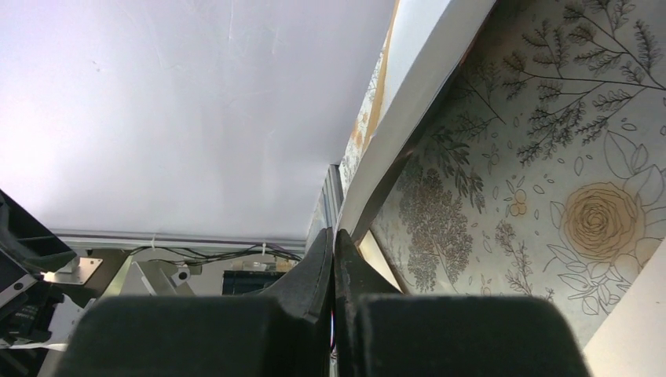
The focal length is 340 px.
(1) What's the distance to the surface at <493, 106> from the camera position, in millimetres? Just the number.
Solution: 247
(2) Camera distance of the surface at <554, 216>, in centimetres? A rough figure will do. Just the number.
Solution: 19
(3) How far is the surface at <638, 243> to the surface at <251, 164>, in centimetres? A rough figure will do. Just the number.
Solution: 63
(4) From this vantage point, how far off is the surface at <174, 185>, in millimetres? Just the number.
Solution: 713
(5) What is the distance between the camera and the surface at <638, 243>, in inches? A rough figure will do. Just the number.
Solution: 6
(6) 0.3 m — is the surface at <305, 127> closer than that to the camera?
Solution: No.
